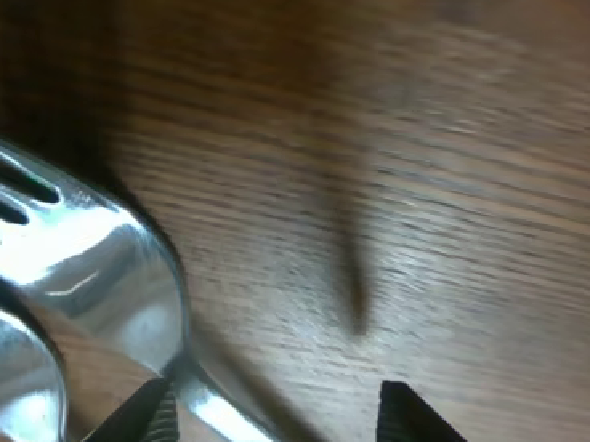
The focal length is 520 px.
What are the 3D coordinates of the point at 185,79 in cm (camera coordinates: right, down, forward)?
(-1.7, -2.2, 7.8)

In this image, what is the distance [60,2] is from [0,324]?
0.195 feet

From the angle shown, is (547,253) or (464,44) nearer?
(464,44)

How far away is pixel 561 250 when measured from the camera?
0.101m

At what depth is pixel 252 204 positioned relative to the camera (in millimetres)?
90

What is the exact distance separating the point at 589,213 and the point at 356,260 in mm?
43

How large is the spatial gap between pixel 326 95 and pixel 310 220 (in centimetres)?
2.3

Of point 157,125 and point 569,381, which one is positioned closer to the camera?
point 157,125

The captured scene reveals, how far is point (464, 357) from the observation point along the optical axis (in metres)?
0.113

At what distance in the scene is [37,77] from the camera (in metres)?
0.076

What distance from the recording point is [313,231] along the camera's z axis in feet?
0.309

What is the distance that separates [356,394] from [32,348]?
68 mm

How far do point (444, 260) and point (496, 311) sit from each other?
0.018 meters

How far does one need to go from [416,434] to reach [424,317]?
1.46 inches

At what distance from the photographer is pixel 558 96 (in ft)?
0.283

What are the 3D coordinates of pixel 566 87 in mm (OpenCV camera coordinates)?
(44, -22, 86)

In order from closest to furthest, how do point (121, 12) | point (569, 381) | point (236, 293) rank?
point (121, 12), point (236, 293), point (569, 381)

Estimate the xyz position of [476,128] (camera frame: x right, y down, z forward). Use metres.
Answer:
(0.030, -0.015, 0.087)

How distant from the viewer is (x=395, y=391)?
0.286 feet

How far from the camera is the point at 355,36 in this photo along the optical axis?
0.078 metres

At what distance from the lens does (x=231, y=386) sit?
11.1cm

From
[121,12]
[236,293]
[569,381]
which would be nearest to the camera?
[121,12]

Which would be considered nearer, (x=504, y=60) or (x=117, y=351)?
(x=504, y=60)
